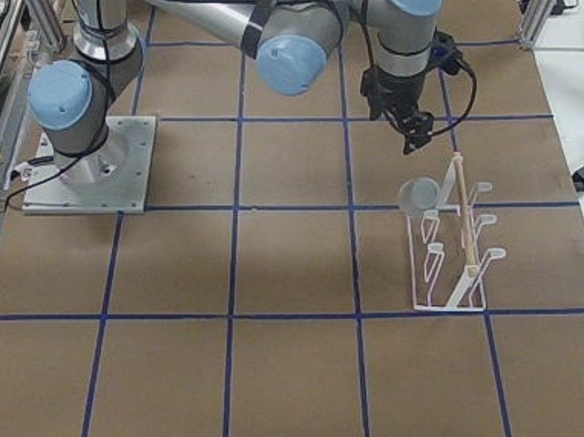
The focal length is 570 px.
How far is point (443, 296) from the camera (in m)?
1.069
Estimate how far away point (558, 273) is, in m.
1.094
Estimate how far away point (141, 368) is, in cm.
101.0
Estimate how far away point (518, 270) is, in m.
1.099
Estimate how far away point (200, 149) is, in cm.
125.9
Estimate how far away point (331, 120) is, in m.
1.295
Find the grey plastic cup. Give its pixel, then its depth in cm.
(419, 195), 101.3 cm
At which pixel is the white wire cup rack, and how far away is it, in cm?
(448, 259), 111.0 cm
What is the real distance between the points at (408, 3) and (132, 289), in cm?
71.2
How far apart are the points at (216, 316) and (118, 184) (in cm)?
36.7
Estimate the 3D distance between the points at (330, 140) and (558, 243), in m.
0.519
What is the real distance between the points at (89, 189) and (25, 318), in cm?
29.1
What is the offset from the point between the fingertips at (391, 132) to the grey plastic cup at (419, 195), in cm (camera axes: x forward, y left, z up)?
4.1, -5.7, -10.5
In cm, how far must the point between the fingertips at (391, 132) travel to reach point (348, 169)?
25.9
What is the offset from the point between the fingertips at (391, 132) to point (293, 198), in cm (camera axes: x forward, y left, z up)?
21.6, 16.7, -9.9
